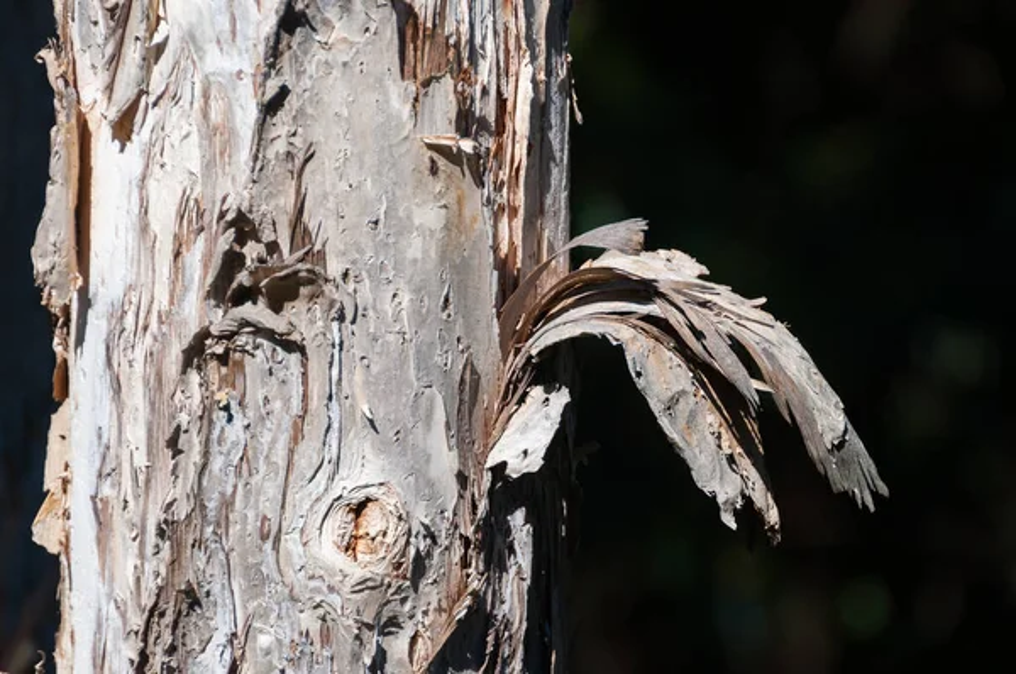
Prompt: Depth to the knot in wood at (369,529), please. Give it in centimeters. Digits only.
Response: 107.8

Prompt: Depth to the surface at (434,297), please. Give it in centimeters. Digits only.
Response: 110.4

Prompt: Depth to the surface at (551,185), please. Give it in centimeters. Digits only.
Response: 118.7

